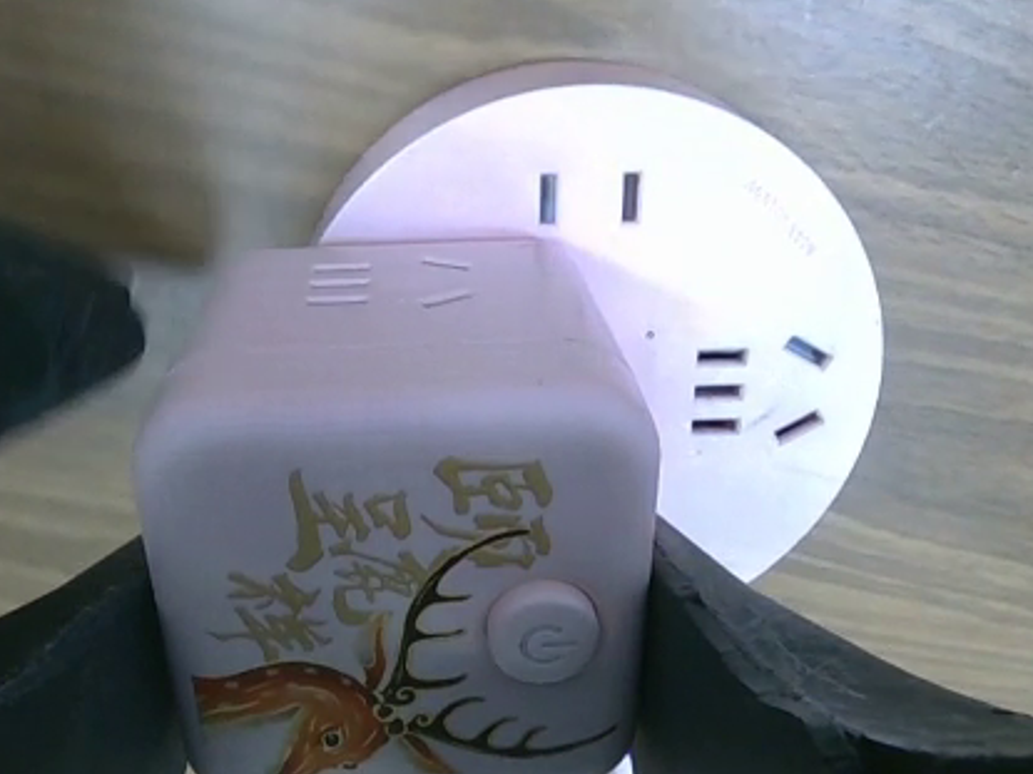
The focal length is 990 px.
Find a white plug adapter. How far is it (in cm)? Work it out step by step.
Pixel: (397, 464)
Opposite edges: (145, 532), (652, 506)
Apparent size = √((652 - 145)² + (532 - 506)²) = 508 px
Real size ≈ 5.5 cm
Distance = focal length · real size / apparent size = 990 · 5.5 / 508 = 10.7 cm
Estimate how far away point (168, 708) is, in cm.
12.1
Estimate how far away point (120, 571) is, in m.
0.115
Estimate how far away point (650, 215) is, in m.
0.151
